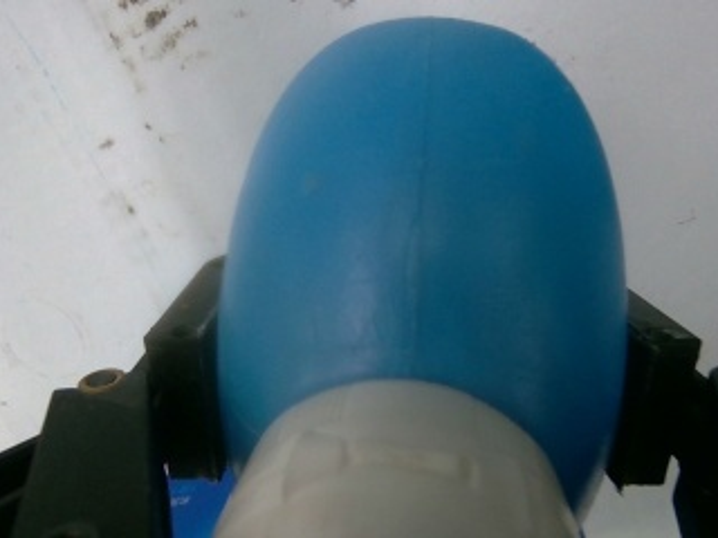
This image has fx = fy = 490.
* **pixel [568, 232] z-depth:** 73 millimetres
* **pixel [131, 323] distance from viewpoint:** 256 millimetres
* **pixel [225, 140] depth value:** 215 millimetres
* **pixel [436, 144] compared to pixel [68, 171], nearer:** Pixel [436, 144]
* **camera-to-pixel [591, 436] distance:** 73 millimetres
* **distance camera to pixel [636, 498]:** 251 millimetres
